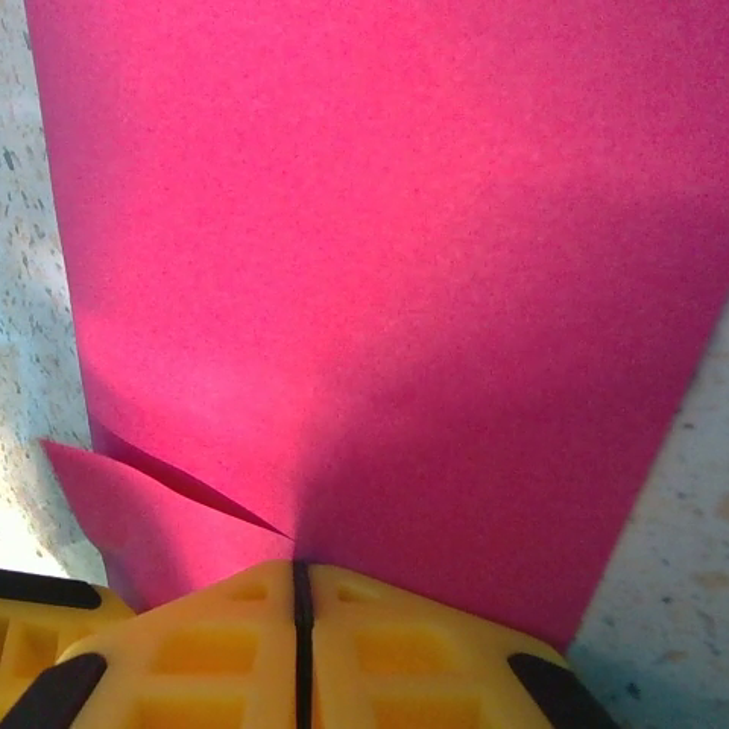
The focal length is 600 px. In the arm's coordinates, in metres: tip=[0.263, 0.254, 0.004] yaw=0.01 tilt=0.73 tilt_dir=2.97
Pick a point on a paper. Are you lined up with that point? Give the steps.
Paper: at (386, 275)
Where the gripper would land, going straight down: (309, 588)
Error right in the picture ≈ 0.013 m
Error up in the picture ≈ 0.051 m
Picture right, in the arm's axes = (cos(yaw), sin(yaw)) = (cos(0.01), sin(0.01)) = (1.000, 0.010)
Picture up, in the arm's axes = (-sin(yaw), cos(yaw)) = (-0.010, 1.000)
Move = error right · picture right + error up · picture up = 0.013 · (1.000, 0.010) + 0.051 · (-0.010, 1.000) = (0.012, 0.051) m
Target = tip + move = (0.263, 0.254) + (0.012, 0.051) = (0.275, 0.305) m
Distance to move = √(0.012² + 0.051²) = 0.052 m
Lined up (within 0.02 m)? 0.052 ≥ 0.02, so no
